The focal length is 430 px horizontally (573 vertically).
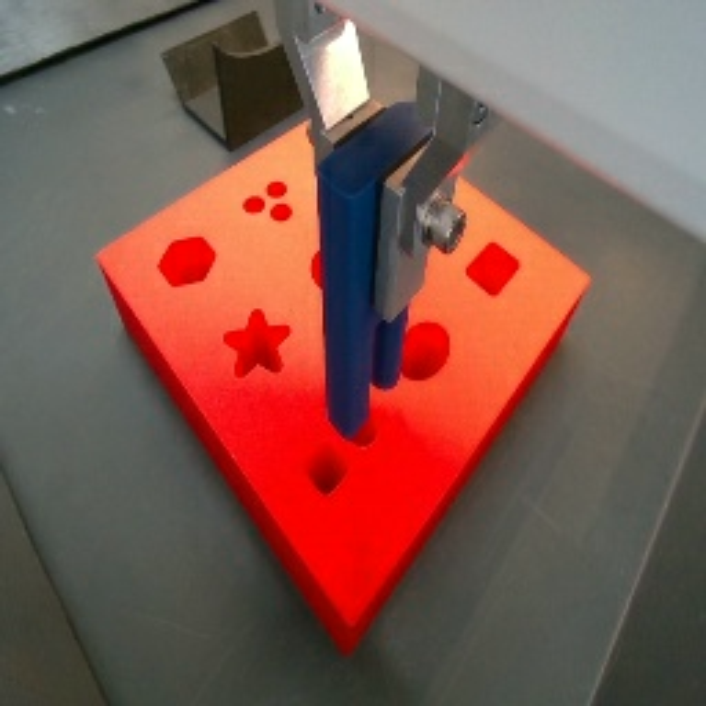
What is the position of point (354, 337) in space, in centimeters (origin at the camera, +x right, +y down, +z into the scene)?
(0.3, -0.5, 14.4)

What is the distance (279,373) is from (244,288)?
0.054 metres

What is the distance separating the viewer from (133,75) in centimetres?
47.3

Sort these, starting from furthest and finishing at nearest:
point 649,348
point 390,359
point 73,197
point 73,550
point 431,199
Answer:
1. point 73,197
2. point 649,348
3. point 73,550
4. point 390,359
5. point 431,199

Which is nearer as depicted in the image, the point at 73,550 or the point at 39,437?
the point at 73,550

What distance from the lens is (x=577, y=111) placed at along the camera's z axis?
6.2cm

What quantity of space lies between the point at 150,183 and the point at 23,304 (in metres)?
0.129

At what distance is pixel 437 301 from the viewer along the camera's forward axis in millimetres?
265

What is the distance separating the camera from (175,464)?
0.261m

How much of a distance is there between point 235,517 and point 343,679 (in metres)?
0.087

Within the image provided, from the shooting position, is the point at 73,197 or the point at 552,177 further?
the point at 552,177

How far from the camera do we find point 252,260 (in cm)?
27.4

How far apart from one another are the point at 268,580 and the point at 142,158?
1.062 feet

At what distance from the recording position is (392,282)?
0.126 m

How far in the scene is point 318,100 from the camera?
0.118m

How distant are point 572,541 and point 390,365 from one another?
152 mm

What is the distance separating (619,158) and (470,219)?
0.255 m

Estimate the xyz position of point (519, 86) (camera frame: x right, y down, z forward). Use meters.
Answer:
(0.027, -0.031, 0.065)

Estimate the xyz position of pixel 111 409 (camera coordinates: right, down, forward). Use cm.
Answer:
(-15.0, 2.6, 27.6)

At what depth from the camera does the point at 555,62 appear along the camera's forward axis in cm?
6.1

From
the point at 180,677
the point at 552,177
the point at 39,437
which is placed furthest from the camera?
the point at 552,177

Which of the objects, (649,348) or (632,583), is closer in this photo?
(632,583)

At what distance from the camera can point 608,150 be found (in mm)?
61
